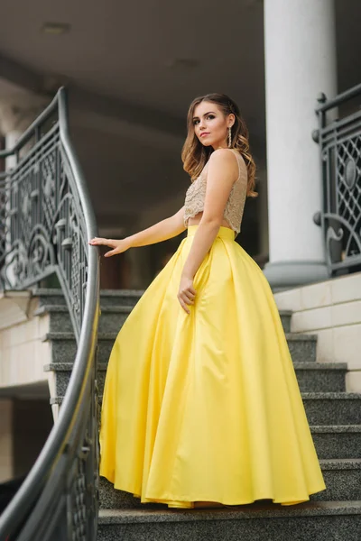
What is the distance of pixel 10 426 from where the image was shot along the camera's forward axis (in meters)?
10.3

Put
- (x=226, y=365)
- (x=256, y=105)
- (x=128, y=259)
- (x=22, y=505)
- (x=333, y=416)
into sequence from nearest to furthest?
(x=22, y=505) < (x=226, y=365) < (x=333, y=416) < (x=256, y=105) < (x=128, y=259)

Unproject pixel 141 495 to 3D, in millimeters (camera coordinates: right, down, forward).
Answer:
(-142, 813, 2912)

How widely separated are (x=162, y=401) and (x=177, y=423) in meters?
0.09

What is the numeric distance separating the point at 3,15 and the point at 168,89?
254 centimetres

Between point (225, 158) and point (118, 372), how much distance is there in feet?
3.02

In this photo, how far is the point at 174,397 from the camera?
2881 mm

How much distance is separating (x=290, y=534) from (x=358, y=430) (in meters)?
0.89

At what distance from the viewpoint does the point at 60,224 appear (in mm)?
4641

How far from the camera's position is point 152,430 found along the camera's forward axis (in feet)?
9.62

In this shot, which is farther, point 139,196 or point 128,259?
point 128,259

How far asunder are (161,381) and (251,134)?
8404mm

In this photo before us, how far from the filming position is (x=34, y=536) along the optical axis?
1.69 metres

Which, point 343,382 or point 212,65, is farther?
point 212,65

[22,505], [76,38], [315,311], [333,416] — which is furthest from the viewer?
[76,38]

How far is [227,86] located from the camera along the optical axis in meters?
9.73

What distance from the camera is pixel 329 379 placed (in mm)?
4352

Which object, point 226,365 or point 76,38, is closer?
point 226,365

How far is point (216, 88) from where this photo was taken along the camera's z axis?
9.78 m

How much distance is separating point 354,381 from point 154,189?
9.96 metres

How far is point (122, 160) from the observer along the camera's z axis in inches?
488

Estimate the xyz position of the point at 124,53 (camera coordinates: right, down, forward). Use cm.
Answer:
(-61, -240, 893)

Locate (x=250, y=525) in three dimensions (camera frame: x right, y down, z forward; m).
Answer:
(0.25, 0.92, 2.90)
